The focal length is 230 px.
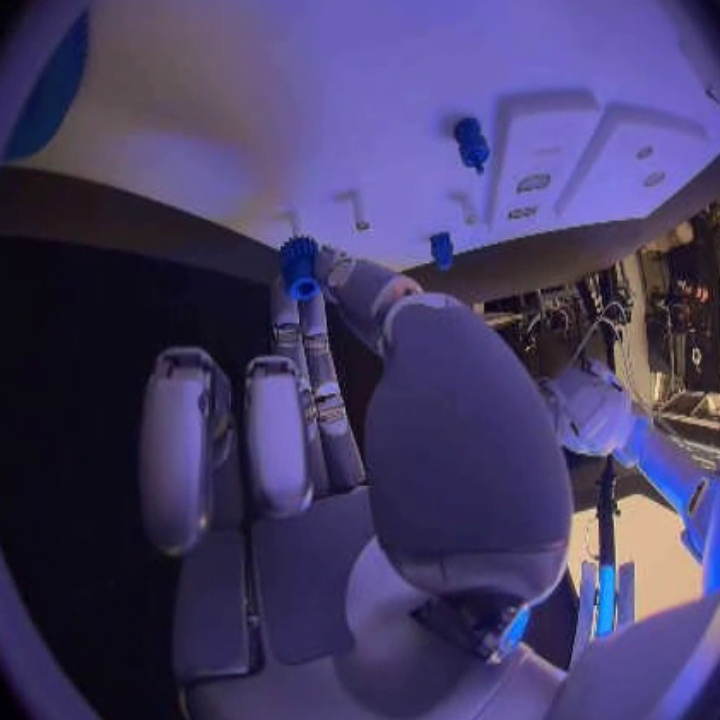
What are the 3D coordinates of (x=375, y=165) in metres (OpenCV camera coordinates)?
(0.008, -0.085, 0.108)

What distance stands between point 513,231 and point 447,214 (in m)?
0.09

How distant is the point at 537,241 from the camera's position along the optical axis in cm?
21.1

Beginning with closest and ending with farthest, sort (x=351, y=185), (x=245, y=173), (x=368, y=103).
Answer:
(x=368, y=103), (x=245, y=173), (x=351, y=185)

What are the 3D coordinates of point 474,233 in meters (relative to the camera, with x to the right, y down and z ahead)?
(0.110, -0.098, 0.192)

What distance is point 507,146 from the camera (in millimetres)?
84

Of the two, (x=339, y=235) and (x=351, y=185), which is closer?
(x=351, y=185)

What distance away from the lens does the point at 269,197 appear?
4.55 inches

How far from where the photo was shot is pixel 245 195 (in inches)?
4.26

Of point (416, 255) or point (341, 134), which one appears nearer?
point (341, 134)

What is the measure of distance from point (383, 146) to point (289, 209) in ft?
0.22

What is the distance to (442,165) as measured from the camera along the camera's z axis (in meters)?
0.11

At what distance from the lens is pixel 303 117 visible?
0.242 ft

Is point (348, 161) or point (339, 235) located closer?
point (348, 161)

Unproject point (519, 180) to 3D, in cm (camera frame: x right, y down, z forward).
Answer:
(10.1, -9.2, 10.8)

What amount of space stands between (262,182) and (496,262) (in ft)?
0.99

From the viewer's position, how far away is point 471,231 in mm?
189

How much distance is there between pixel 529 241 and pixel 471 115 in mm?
199

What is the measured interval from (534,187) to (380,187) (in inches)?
4.24

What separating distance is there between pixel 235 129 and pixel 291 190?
4.8 cm

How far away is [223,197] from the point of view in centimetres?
10.4

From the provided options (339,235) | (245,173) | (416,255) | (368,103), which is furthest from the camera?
(416,255)

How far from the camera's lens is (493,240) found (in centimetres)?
20.7
